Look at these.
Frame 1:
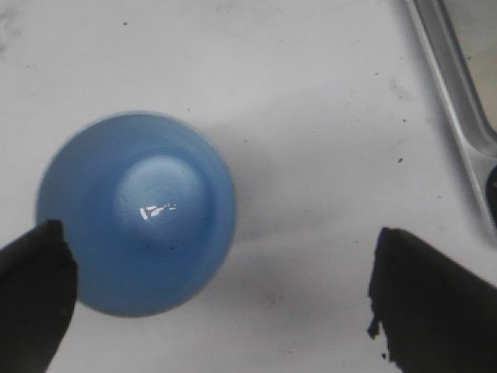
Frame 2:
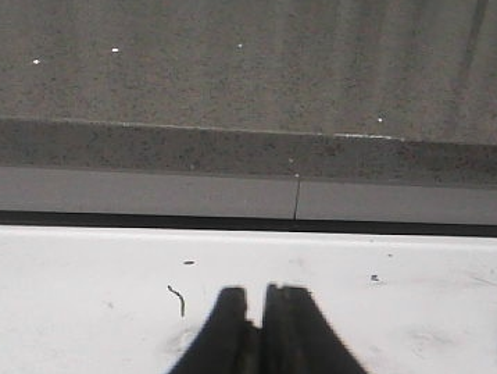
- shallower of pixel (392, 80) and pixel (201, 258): pixel (201, 258)
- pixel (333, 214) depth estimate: 58cm
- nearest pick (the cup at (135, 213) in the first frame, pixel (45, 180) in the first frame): pixel (45, 180) in the first frame
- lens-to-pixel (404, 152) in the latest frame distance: 54cm
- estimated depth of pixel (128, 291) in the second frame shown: 50cm
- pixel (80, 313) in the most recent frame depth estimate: 47cm
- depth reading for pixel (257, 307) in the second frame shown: 49cm
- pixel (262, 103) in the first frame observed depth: 26cm
